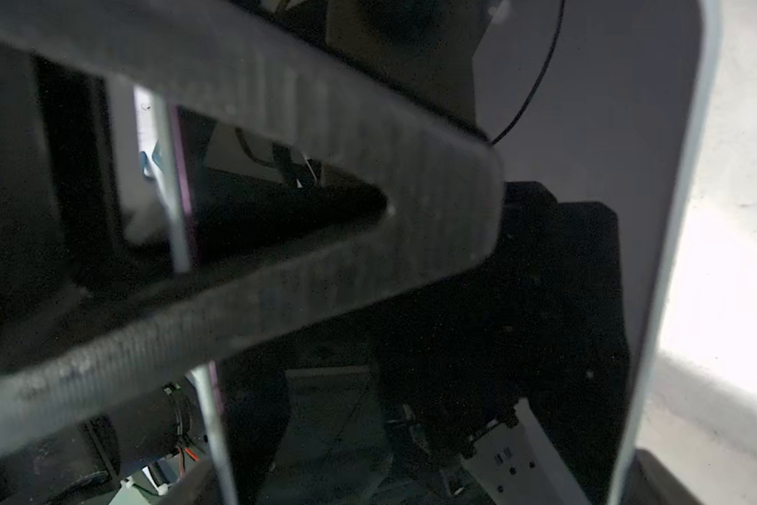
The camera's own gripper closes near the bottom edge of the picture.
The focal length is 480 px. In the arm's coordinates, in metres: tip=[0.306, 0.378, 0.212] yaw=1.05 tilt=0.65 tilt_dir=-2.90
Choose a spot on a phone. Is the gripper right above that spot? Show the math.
Phone: at (528, 6)
Where the gripper would land: (420, 483)
Error right in the image ≈ 0.027 m
Error up in the image ≈ 0.076 m
Image right, in the arm's axes = (cos(yaw), sin(yaw)) = (cos(1.05), sin(1.05)) = (0.498, 0.867)
Image up, in the arm's axes = (-sin(yaw), cos(yaw)) = (-0.867, 0.498)
Move = error right × image right + error up × image up = 0.027 × (0.498, 0.867) + 0.076 × (-0.867, 0.498) = (-0.052, 0.061) m
Target = tip + move = (0.306, 0.378) + (-0.052, 0.061) = (0.254, 0.439) m
Distance to move = √((-0.052)² + 0.061²) = 0.080 m
Lined up (within 0.02 m)? 0.080 ≥ 0.02, so no
